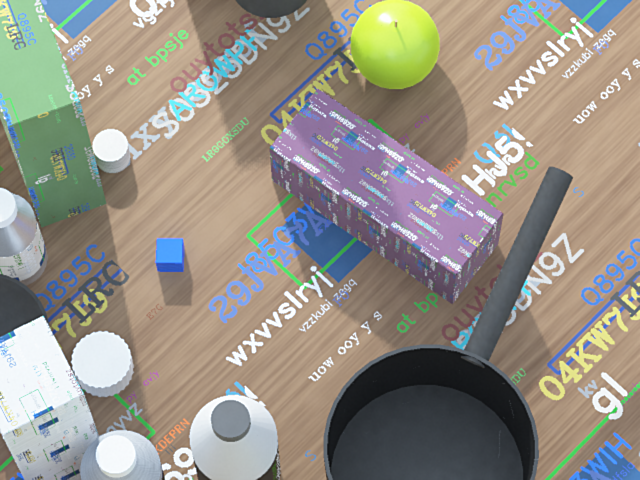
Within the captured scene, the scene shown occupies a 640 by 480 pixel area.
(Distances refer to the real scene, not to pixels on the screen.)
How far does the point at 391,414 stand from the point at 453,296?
113 mm

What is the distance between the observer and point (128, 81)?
2.028 meters

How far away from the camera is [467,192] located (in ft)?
6.260

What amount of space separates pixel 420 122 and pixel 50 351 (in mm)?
452

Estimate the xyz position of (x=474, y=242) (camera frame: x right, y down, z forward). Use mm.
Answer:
(127, 2, 1892)

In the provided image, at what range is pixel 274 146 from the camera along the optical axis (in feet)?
6.314

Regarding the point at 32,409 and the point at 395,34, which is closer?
the point at 32,409

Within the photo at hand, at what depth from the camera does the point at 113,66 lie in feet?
6.670

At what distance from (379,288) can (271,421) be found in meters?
0.214

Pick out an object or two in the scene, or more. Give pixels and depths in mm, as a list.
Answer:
- cap [102, 364]: 1906 mm
- bottle [235, 441]: 1746 mm

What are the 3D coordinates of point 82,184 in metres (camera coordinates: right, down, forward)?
(-0.200, -0.047, 1.929)

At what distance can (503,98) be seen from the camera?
6.622 feet

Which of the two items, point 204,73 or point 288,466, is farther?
point 204,73

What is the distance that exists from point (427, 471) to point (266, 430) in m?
0.181

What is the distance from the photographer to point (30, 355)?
1716 millimetres

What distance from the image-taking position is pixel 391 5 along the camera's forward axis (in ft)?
6.491

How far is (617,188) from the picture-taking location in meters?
1.987
